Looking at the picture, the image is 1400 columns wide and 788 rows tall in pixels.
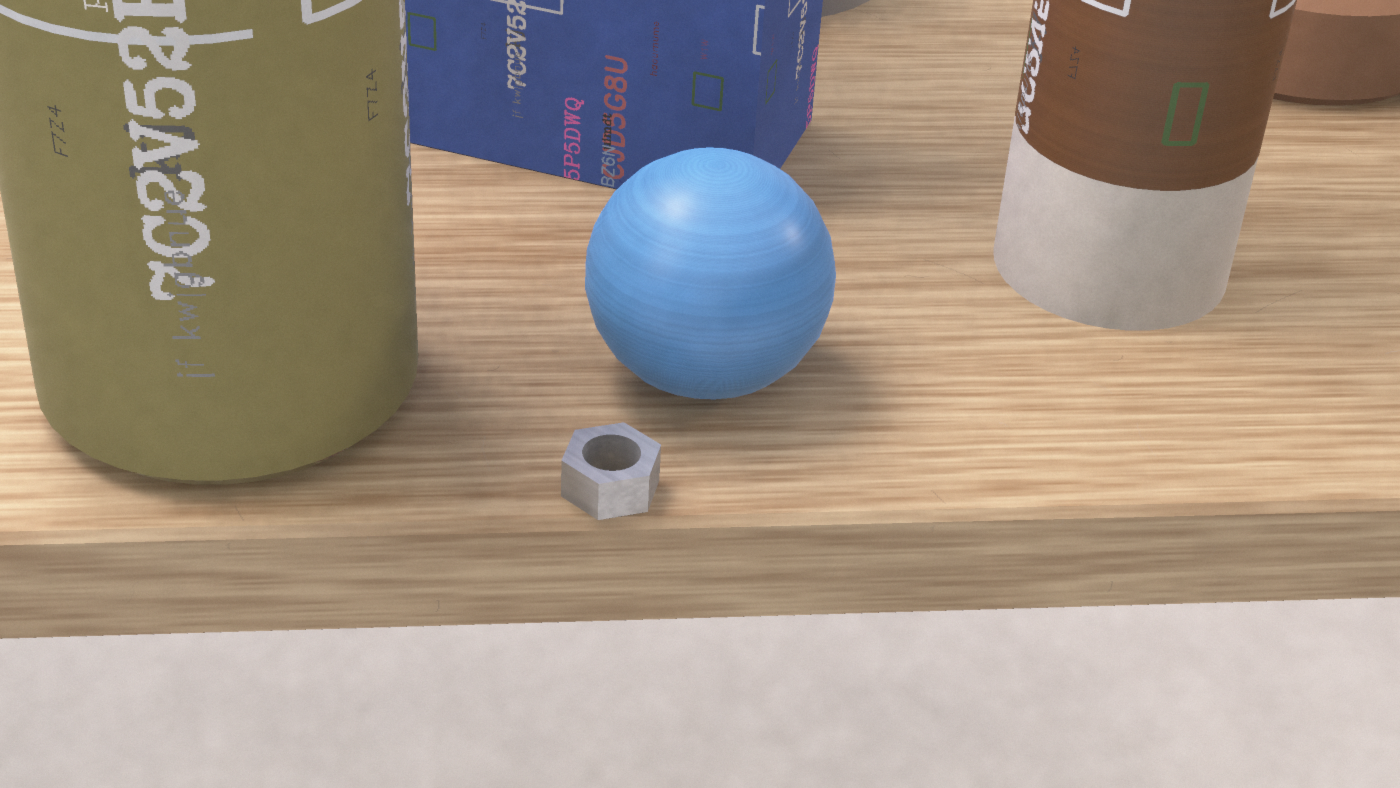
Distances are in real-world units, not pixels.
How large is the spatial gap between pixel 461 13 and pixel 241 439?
0.509 feet

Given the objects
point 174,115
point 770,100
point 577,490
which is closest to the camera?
point 174,115

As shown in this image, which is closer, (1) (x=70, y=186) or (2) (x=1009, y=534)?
(1) (x=70, y=186)

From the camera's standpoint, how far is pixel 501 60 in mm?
531

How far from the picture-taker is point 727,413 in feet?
1.525

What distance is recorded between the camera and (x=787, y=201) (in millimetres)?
442

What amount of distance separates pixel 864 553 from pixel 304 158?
0.148 m

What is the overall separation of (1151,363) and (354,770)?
116.4cm

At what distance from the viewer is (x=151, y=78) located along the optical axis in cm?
37.1

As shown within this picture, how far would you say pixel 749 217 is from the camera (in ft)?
1.425

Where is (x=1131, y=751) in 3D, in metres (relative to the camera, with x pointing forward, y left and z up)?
(1.610, -0.342, -0.284)

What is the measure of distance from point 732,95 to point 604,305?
93mm

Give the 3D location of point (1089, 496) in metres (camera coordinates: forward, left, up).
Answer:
(0.447, -0.086, -0.023)

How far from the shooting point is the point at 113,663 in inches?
64.21

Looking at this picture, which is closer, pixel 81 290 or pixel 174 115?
pixel 174 115

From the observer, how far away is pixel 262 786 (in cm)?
153.4

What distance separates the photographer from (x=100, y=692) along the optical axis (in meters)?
1.604
